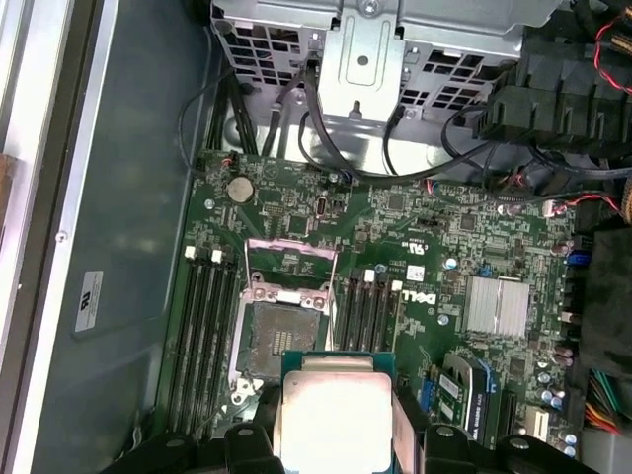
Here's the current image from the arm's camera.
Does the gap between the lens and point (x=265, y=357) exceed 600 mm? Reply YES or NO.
NO
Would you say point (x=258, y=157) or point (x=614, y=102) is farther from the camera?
Point (x=258, y=157)
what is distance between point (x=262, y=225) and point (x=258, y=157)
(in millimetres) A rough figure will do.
About 55 mm
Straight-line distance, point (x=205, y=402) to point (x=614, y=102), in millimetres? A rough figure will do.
About 346 mm
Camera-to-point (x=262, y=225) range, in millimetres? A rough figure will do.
About 311 mm
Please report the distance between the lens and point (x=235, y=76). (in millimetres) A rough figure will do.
About 320 mm
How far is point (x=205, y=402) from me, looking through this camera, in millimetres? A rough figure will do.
About 300 mm
